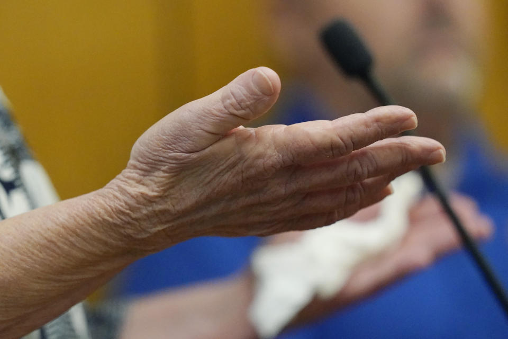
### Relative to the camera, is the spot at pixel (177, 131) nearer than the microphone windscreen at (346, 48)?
Yes.

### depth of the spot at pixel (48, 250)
35.5 centimetres.

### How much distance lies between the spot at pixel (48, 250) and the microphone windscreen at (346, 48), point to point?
18.1 centimetres.

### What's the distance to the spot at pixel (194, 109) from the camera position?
33.5 centimetres.

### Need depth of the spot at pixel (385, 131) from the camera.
33.8 centimetres.

